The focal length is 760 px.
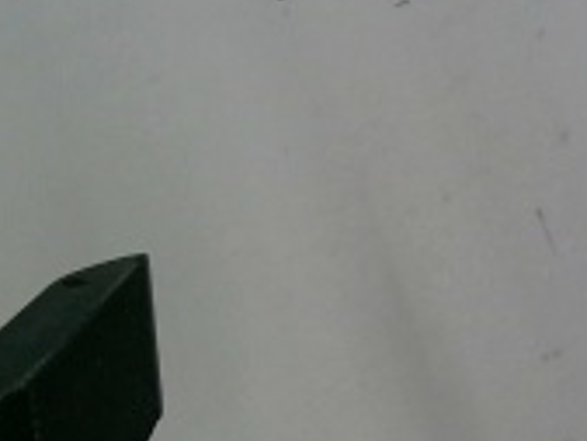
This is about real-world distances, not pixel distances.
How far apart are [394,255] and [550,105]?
0.07 meters

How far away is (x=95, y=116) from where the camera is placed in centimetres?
25.6

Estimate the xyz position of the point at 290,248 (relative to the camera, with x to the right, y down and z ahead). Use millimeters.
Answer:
(0, 9, 239)

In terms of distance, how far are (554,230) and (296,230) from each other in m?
0.08

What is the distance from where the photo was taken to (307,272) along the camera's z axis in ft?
0.78

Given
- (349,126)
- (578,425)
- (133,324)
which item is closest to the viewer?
(133,324)

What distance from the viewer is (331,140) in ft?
0.80

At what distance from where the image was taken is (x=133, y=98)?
0.26 meters

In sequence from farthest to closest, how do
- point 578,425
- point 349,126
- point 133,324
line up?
1. point 349,126
2. point 578,425
3. point 133,324

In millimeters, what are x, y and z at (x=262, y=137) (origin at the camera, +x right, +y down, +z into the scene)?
(-9, -27, 248)

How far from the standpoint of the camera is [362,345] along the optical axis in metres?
0.23

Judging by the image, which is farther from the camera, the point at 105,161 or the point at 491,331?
the point at 105,161

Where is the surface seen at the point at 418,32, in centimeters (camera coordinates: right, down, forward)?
(4.2, -6.2, 24.9)

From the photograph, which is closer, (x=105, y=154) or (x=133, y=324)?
(x=133, y=324)

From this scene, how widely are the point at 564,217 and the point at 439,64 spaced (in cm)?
6.4

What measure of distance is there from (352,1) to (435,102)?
0.147 ft

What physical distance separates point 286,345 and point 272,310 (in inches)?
0.46

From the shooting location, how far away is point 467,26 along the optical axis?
24.8 cm

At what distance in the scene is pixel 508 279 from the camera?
0.23 m

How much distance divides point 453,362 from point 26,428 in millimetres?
174

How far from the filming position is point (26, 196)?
9.98 inches

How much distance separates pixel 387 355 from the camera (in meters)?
0.23
